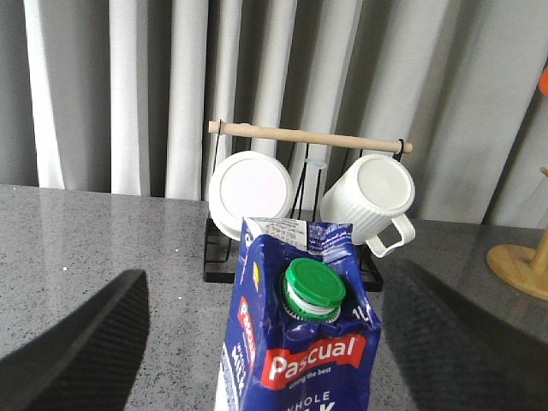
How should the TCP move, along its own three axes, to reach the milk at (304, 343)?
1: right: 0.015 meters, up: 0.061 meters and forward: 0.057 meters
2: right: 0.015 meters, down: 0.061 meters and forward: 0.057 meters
2
